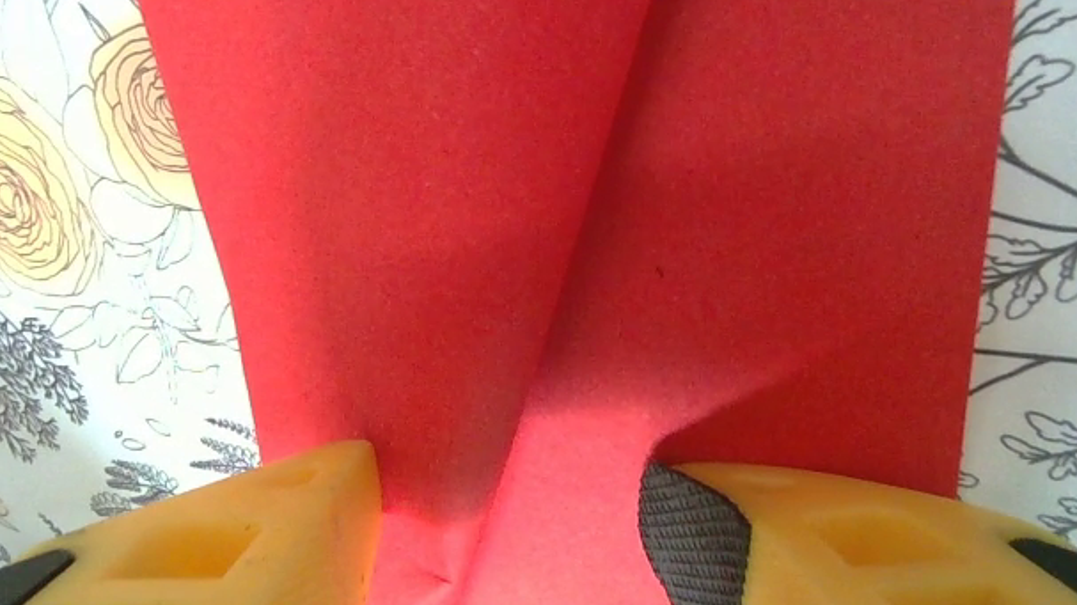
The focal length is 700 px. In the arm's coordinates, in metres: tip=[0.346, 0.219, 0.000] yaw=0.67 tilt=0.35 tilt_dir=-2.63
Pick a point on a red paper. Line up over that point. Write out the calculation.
Red paper: at (581, 135)
Going straight down, the gripper lands at: (539, 467)
Gap right in the picture: about 0.007 m
Gap up in the picture: about 0.049 m
Picture right, in the arm's axes = (cos(yaw), sin(yaw)) = (cos(0.67), sin(0.67)) = (0.784, 0.621)
Picture up, in the arm's axes = (-sin(yaw), cos(yaw)) = (-0.621, 0.784)
Move = gap right * picture right + gap up * picture up = 0.007 * (0.784, 0.621) + 0.049 * (-0.621, 0.784) = (-0.025, 0.043) m
Goal = tip + move = (0.346, 0.219) + (-0.025, 0.043) = (0.321, 0.262) m
Distance to move = sqrt((-0.025)^2 + 0.043^2) = 0.050 m
Lined up before the move (within 0.02 m)? 0.050 >= 0.02, so no
